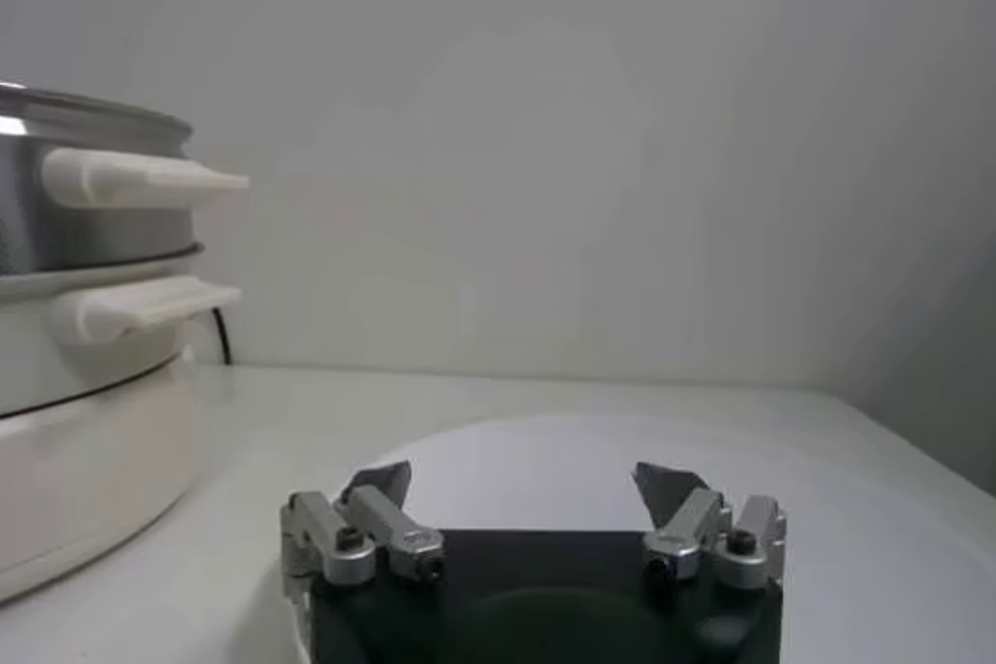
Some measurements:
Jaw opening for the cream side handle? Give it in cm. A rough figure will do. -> About 2 centimetres.
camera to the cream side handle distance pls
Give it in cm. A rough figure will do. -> Maybe 25 centimetres.
